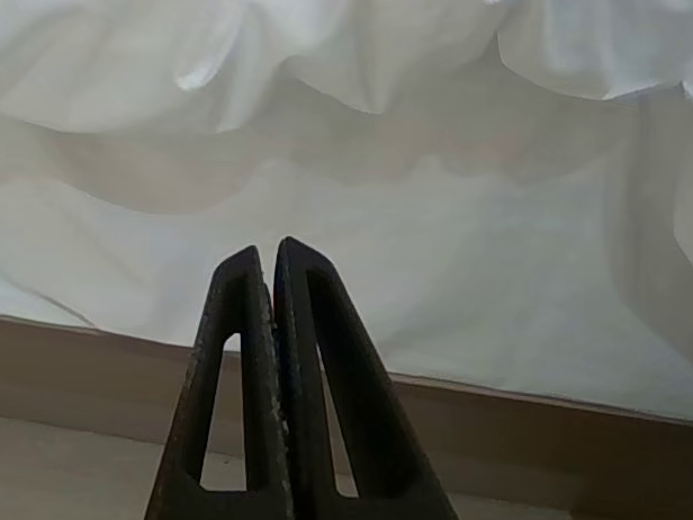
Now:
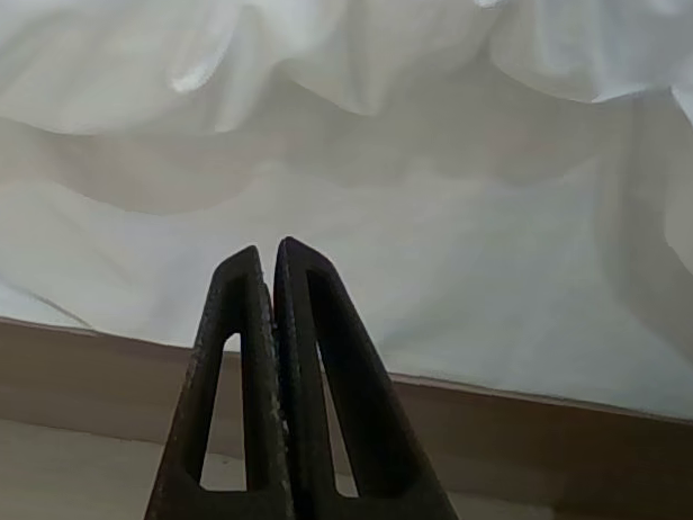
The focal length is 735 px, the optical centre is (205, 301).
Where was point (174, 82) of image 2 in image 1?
[179, 80]
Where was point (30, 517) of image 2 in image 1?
[34, 516]
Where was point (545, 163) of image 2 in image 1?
[551, 162]
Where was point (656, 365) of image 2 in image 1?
[663, 365]
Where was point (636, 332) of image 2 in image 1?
[643, 332]
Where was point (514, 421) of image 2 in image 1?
[520, 422]
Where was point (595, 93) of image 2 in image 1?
[605, 90]
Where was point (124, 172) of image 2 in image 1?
[129, 171]
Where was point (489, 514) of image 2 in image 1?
[494, 516]
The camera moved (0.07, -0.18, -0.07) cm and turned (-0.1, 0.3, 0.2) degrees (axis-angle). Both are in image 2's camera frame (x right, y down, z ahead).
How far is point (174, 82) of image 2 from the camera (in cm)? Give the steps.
Match in image 1: (179, 80)
Lens distortion: small
Corrected for the turn = (179, 80) rotated by (0.1, -0.3, -0.2) degrees = (174, 79)
Parallax in y = 79 - 82 = -3 px, too small to triangulate
Depth ~ 33.6 cm
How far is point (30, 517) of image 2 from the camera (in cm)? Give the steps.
Match in image 1: (34, 516)
Lens distortion: small
Corrected for the turn = (34, 516) rotated by (0.1, -0.3, -0.2) degrees = (31, 515)
Parallax in y = 515 - 517 = -2 px, too small to triangulate
Depth ~ 74.7 cm
